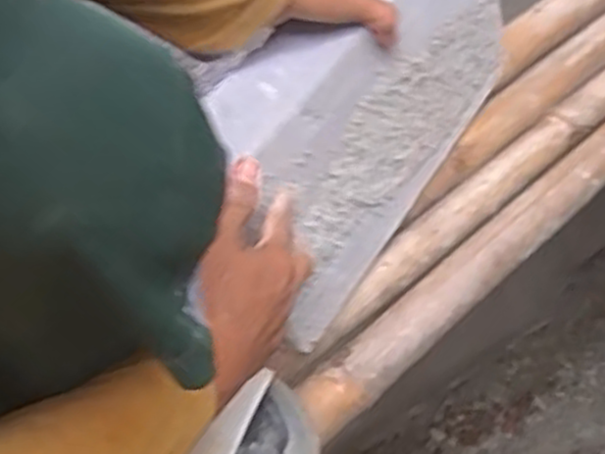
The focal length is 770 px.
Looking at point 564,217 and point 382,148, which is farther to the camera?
point 564,217

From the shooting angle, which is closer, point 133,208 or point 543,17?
point 133,208

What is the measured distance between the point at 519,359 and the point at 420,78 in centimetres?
195.1

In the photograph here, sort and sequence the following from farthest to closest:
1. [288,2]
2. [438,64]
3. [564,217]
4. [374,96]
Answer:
[564,217] → [438,64] → [374,96] → [288,2]

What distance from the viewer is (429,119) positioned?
26.41 inches

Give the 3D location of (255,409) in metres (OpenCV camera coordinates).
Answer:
(-0.035, 0.137, 0.602)

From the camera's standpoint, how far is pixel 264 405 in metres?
0.61

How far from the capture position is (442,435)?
7.554 feet

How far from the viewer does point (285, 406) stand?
0.62 m

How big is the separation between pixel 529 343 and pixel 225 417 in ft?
6.60

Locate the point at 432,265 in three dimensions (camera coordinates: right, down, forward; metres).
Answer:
(0.120, 0.035, 0.705)

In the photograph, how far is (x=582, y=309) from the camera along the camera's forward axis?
2.48 m

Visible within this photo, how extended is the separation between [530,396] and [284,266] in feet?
6.87

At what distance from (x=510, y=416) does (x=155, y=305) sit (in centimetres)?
222.3

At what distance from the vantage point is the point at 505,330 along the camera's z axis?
227.7cm

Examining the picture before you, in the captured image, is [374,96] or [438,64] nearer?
[374,96]

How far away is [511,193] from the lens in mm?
740

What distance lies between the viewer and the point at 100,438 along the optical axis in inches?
14.23

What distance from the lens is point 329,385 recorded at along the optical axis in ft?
2.09

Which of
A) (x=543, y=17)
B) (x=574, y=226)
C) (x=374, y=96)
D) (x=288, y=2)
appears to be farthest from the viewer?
(x=574, y=226)

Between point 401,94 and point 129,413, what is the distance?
14.00 inches

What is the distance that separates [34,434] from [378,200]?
36.0cm

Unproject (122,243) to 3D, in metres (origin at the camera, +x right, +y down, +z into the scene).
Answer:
(-0.061, 0.005, 0.268)
